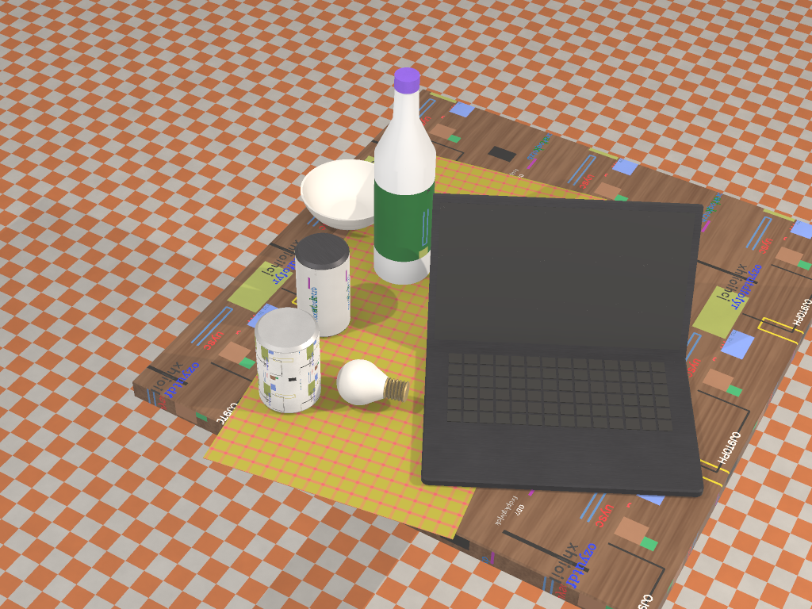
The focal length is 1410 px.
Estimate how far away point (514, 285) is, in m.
1.706
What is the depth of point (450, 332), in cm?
173.2
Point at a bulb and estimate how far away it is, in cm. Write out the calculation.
Pixel: (368, 384)
Opposite edges: (336, 382), (408, 382)
Size in pixels = 408 − 336 = 72 px
Actual size ≈ 8.5 cm
Distance from the camera = focal length × actual size / size in pixels = 1410 × 8.5 / 72 = 166.5 cm
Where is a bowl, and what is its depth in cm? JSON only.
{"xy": [341, 193], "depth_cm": 195.8}
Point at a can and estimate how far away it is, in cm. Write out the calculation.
Pixel: (288, 359)
Opposite edges: (286, 307), (289, 412)
Size in pixels = √((289 − 286)² + (412 − 307)²) = 105 px
Actual size ≈ 12.5 cm
Distance from the camera = focal length × actual size / size in pixels = 1410 × 12.5 / 105 = 167.9 cm
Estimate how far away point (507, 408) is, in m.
1.666
